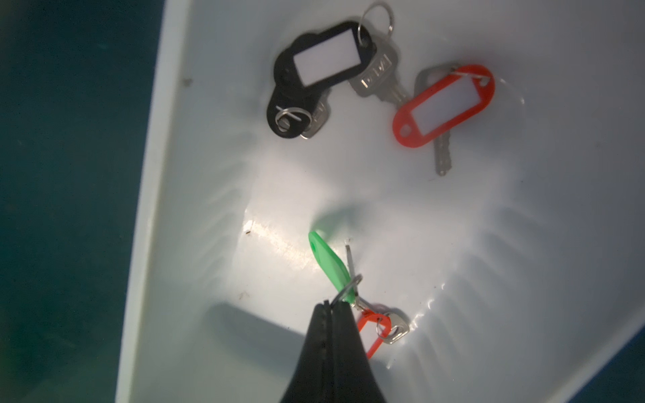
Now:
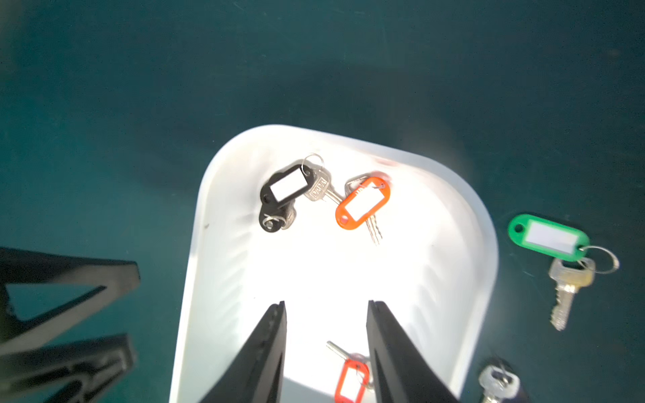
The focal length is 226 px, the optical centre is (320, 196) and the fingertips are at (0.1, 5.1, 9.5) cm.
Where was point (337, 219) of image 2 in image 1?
[393, 129]
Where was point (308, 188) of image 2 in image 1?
[360, 70]
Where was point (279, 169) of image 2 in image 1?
[312, 26]
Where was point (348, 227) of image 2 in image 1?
[408, 144]
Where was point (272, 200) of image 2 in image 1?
[295, 83]
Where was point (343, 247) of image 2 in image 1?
[389, 175]
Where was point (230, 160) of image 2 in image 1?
out of view
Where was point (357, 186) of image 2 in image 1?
[440, 79]
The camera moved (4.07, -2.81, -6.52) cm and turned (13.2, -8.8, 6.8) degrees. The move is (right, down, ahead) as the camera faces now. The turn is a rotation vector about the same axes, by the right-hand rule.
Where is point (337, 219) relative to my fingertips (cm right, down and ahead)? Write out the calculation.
In image 1: (393, 129)
Lens distortion: small
With the camera's turn undone = (393, 129) rotated by (-13.2, 8.8, -6.8) degrees = (424, 170)
Shift in x = 424 - 337 = 87 px
Pixels from centre = 424 - 320 = 104 px
Depth = (focal length * move right - pixels from centre * move ahead) / shift = (226 * 4.07 - 104 * (-6.52)) / 87 = (919.82 - (-678.08)) / 87 = 1597.9 / 87 = 18.4 cm
Right of the camera ~ 1.3 cm
Down from the camera ~ 1.7 cm
From the fingertips = (right, down, depth) - fingertips = (1.3, 1.7, 18.4) - (0.1, 5.1, 9.5) = (1.2, -3.4, 8.9) cm
Between the fingers? no
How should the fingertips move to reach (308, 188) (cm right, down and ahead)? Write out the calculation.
In image 1: (360, 70)
Lens distortion: small
With the camera's turn undone = (360, 70) rotated by (-13.2, 8.8, -6.8) degrees = (380, 123)
Shift in x = 380 - 308 = 72 px
Pixels from centre = 380 - 320 = 60 px
Depth = (focal length * move right - pixels from centre * move ahead) / shift = (226 * 4.07 - 60 * (-6.52)) / 72 = (919.82 - (-391.2)) / 72 = 1311.02 / 72 = 18.2 cm
Right of the camera = (x - centre x) * depth / focal length = (308 - 320) * 18.2 / 226 = -1.0 cm
Down from the camera = (y - centre y) * depth / focal length = (188 - 196) * 18.2 / 226 = -0.6 cm
From the fingertips = (right, down, depth) - fingertips = (-1.0, -0.6, 18.2) - (0.1, 5.1, 9.5) = (-1.1, -5.7, 8.7) cm
Between the fingers? no
